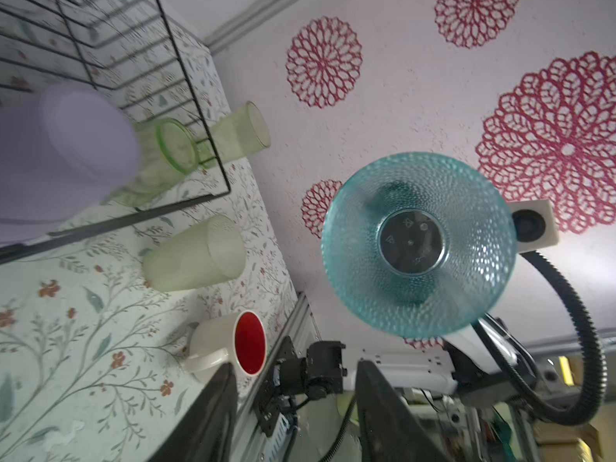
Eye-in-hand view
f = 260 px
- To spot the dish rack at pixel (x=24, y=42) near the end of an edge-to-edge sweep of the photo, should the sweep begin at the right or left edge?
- right
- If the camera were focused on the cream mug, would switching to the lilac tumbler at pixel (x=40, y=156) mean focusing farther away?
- no
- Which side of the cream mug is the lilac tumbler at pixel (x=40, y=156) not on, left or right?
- right
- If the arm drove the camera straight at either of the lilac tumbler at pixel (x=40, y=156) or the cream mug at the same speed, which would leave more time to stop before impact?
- the cream mug
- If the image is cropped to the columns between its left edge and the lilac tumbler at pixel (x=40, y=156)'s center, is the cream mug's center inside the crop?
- no
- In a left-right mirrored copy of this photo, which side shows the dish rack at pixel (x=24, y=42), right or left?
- right
